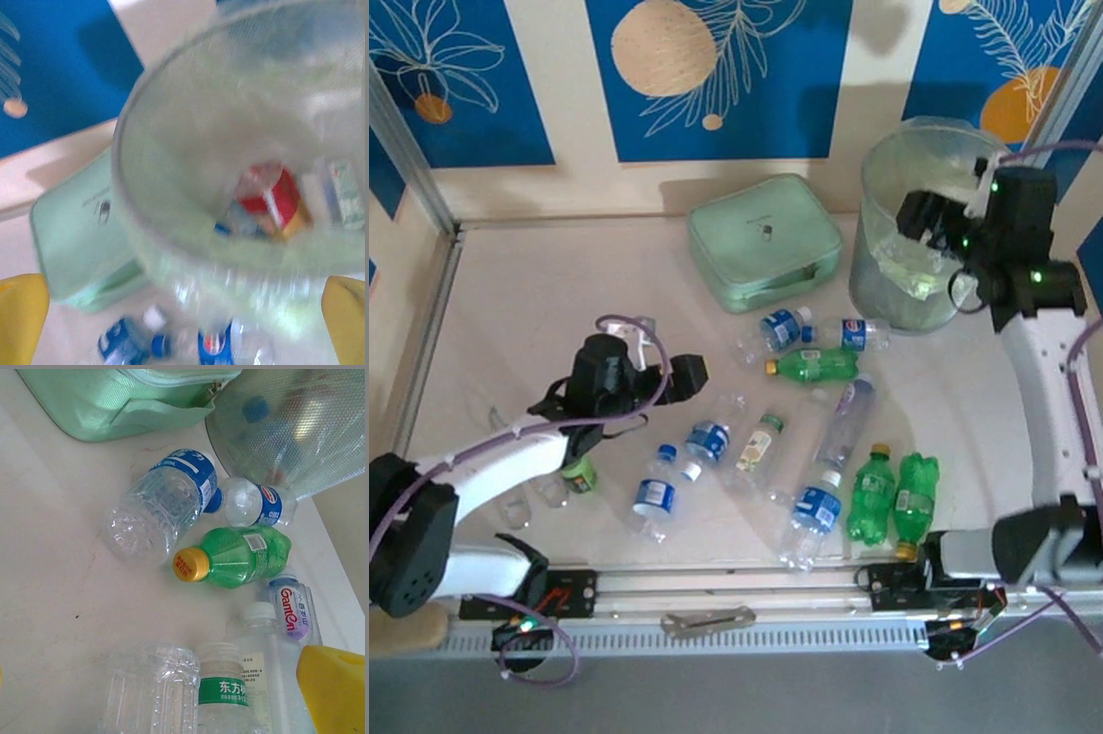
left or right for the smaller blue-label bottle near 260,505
right
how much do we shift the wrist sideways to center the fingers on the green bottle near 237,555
3.3 inches right
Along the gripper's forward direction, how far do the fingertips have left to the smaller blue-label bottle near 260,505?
10.5 inches
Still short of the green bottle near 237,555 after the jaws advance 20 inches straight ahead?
no
